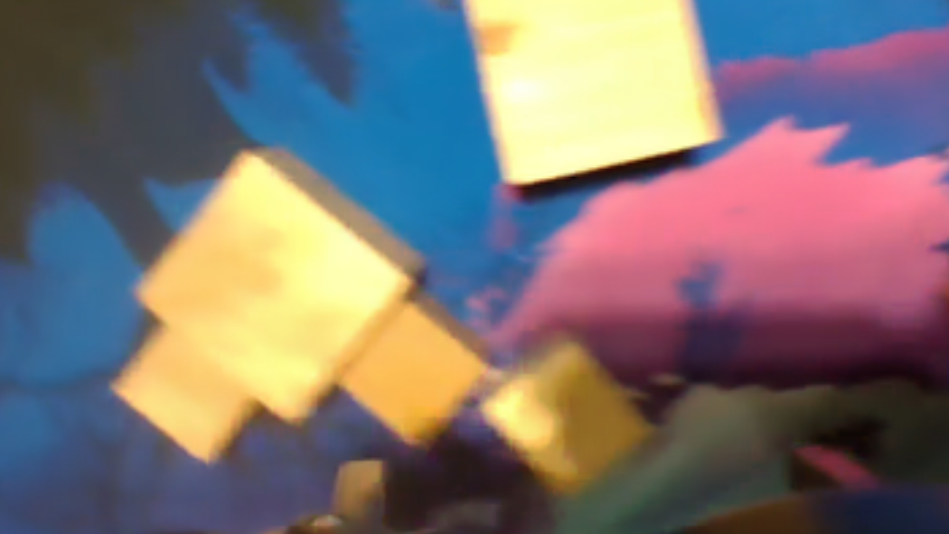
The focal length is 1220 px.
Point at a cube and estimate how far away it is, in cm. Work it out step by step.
Position in the image: (597, 93)
Endpoints: (483, 91), (700, 41)
Size in the image = sqrt((700 - 483)**2 + (91 - 41)**2) = 223 px
Real size ~ 5.3 cm
Distance = focal length * real size / size in the image = 1220 * 5.3 / 223 = 29.0 cm
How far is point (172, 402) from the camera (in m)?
0.326
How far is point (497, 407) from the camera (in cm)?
31.9
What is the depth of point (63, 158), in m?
0.356
